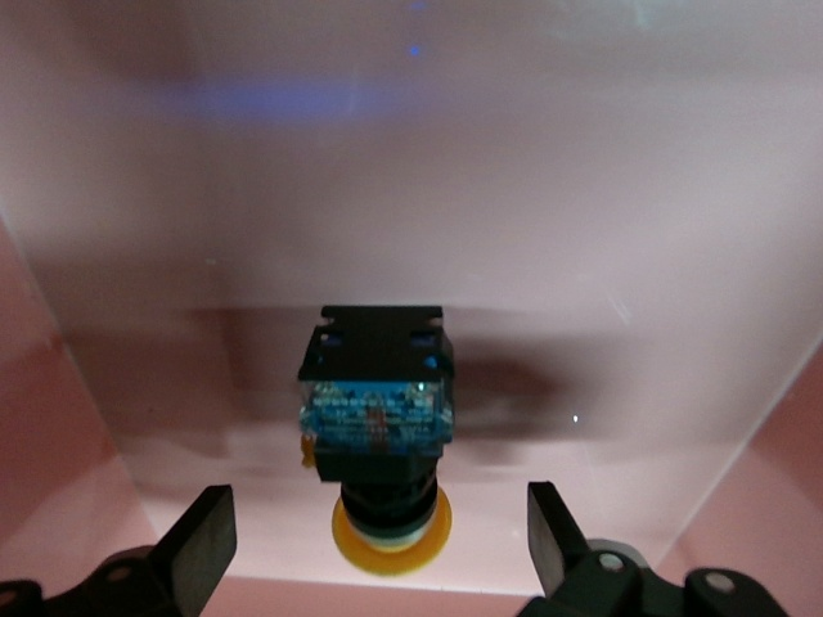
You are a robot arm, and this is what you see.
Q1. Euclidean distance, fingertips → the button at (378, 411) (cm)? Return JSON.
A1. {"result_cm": 6.0}

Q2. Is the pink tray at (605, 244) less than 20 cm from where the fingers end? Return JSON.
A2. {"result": true}

